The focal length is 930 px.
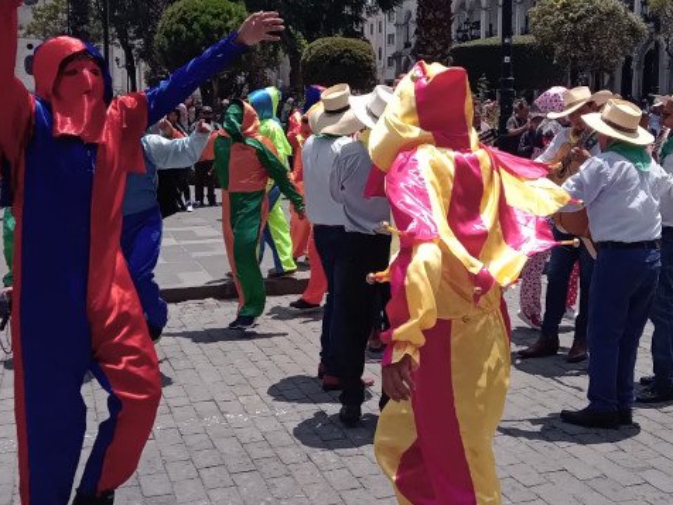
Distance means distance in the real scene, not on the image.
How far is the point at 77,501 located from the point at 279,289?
18.7 ft

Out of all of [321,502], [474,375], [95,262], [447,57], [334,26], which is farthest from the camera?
[334,26]

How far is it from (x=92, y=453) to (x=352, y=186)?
2293 millimetres

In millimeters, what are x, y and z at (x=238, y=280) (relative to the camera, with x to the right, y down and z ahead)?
(-813, 232, 7833)

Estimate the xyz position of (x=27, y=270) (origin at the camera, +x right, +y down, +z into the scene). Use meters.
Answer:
(-1.15, 0.07, 3.56)

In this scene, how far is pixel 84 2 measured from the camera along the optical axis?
3387cm

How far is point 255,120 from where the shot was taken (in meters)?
7.83

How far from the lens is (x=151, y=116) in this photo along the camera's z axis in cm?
391

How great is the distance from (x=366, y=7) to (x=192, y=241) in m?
19.3

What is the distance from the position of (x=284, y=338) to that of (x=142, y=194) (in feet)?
7.01

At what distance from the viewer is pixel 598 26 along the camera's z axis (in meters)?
35.7

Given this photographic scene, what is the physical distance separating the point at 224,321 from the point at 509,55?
10.4m

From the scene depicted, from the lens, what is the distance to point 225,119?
25.2ft

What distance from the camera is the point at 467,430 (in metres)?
2.99

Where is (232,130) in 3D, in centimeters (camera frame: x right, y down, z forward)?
(-84, -99, 759)

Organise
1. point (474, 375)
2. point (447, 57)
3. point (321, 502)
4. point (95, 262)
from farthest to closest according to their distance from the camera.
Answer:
point (447, 57), point (321, 502), point (95, 262), point (474, 375)

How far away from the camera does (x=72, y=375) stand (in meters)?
3.63

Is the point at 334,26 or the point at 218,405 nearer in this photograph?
the point at 218,405

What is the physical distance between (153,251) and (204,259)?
4.82 meters

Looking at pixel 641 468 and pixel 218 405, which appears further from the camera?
pixel 218 405

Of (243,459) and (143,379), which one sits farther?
(243,459)

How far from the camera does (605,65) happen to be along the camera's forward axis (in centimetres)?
3751

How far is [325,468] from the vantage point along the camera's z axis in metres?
4.90
